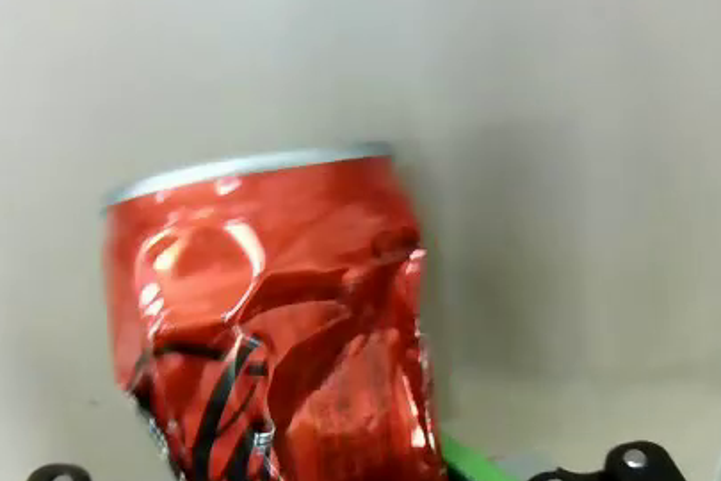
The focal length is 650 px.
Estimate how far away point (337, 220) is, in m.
0.102
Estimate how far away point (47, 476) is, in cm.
10.1
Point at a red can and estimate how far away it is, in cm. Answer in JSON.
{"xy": [266, 273], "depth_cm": 9.9}
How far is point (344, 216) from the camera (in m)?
0.103
